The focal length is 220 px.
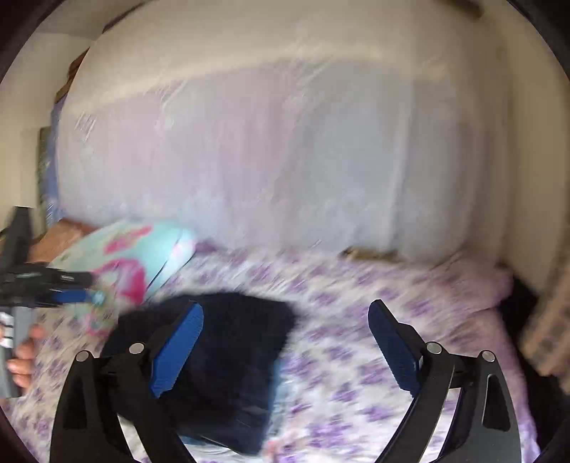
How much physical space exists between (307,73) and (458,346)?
803 millimetres

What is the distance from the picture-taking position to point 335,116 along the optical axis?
455 millimetres

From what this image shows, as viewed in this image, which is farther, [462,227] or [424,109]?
[462,227]

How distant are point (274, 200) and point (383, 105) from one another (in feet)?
1.234

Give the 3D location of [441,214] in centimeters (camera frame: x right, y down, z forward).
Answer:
(41.5, -7.6, 47.8)

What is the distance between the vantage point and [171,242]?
0.623 meters

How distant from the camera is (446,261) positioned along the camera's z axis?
513 mm

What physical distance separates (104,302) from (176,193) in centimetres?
38.7

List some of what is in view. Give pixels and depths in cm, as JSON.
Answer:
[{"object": "large white plastic-wrapped mattress", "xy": [267, 149], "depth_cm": 51.7}]

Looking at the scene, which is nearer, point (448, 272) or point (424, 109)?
point (424, 109)

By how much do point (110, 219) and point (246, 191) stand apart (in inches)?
24.19

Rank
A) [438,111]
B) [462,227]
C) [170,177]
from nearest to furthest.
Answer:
[438,111] < [462,227] < [170,177]

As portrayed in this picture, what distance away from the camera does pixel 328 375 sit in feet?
1.241

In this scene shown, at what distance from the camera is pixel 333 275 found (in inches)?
21.33

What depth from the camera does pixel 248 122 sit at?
505 mm

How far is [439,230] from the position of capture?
49.3cm

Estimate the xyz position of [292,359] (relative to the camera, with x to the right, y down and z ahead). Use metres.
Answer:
(0.012, 0.246, 0.417)

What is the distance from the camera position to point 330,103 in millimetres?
450
